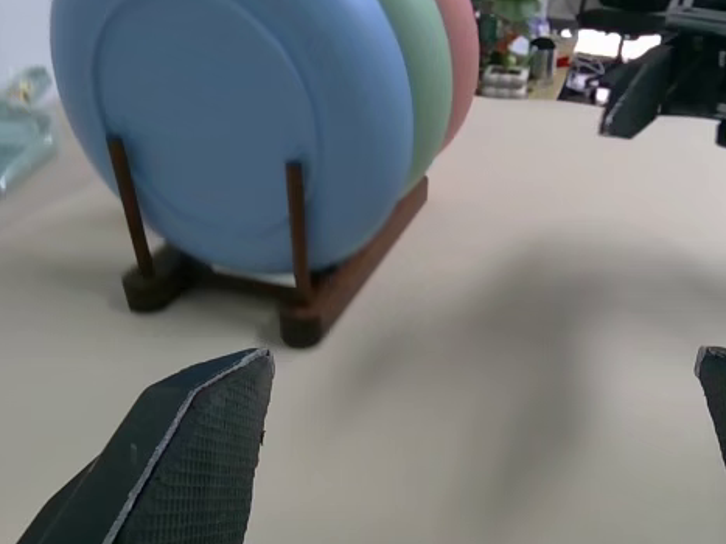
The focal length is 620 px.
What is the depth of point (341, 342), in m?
0.32
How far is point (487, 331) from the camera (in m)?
0.34
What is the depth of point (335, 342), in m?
0.32
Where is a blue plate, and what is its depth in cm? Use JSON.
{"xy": [237, 101], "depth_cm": 27.5}
